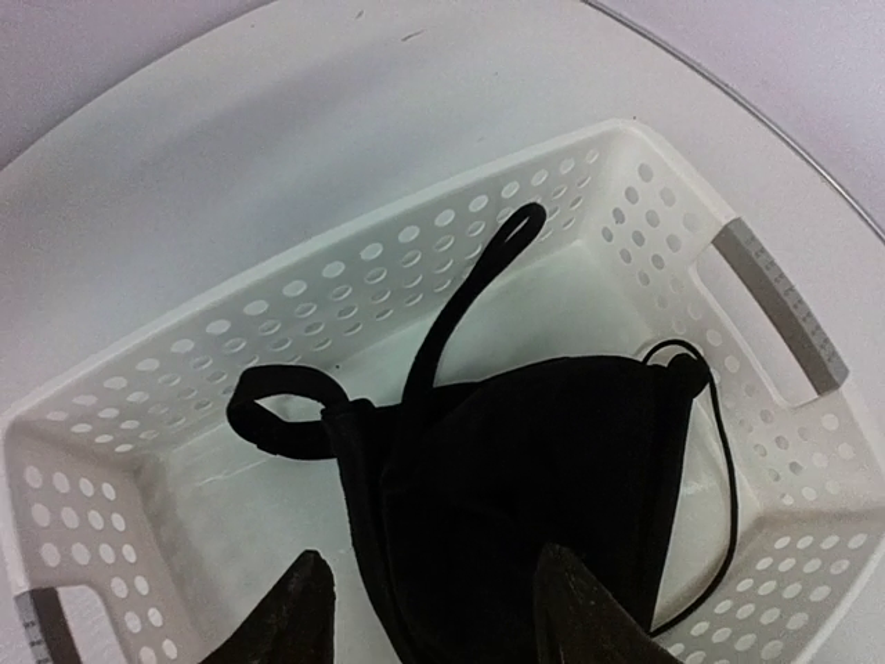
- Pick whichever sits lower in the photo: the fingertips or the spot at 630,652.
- the spot at 630,652
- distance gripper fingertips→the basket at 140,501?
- 17.0 cm
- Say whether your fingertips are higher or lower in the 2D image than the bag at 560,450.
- lower
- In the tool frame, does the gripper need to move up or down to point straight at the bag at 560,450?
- down
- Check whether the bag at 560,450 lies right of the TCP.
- yes
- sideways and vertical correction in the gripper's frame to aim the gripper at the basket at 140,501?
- left by 14.0 cm / down by 6.7 cm
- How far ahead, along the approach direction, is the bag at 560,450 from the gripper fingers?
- 6.4 cm
